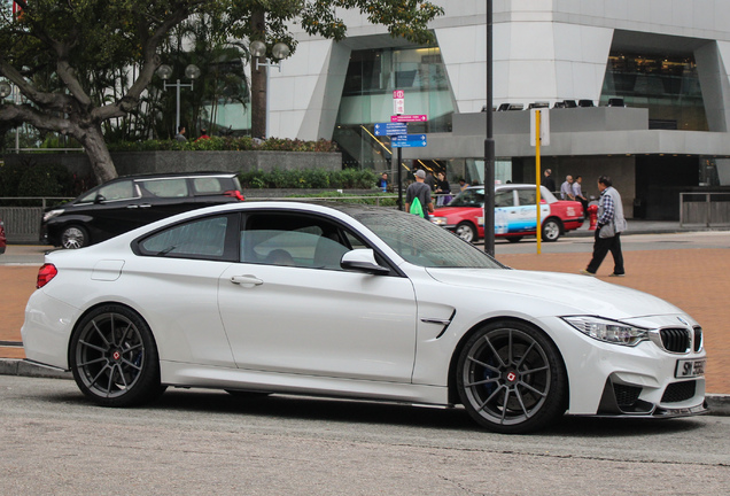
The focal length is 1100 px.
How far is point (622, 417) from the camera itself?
6645mm

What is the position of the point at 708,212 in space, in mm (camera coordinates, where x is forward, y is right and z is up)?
(38312, 11927, 1215)

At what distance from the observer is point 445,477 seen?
5.52 m

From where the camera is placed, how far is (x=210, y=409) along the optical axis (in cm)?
786

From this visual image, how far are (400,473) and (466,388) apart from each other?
48.9 inches

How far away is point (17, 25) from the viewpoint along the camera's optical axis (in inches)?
1266

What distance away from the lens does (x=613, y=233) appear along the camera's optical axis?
1834 centimetres

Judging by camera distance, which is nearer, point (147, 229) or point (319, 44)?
point (147, 229)

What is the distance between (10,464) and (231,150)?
27.2 meters

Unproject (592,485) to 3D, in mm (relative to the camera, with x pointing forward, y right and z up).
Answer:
(5352, 1104, -1149)

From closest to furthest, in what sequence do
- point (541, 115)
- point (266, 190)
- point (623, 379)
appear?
1. point (623, 379)
2. point (541, 115)
3. point (266, 190)

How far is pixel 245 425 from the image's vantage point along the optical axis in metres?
7.09

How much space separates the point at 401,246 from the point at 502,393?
4.04 feet

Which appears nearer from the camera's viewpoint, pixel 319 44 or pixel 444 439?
pixel 444 439

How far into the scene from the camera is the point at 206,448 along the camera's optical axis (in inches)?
246

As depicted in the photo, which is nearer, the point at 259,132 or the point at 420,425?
the point at 420,425

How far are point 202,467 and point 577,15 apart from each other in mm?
44709

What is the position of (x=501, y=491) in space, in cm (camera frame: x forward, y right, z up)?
(521, 64, -115)

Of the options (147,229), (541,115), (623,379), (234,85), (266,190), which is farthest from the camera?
(234,85)

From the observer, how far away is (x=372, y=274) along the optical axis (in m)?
7.05

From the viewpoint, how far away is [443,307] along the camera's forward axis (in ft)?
22.4

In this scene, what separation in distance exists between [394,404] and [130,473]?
9.50 feet

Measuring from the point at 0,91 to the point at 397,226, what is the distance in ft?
104
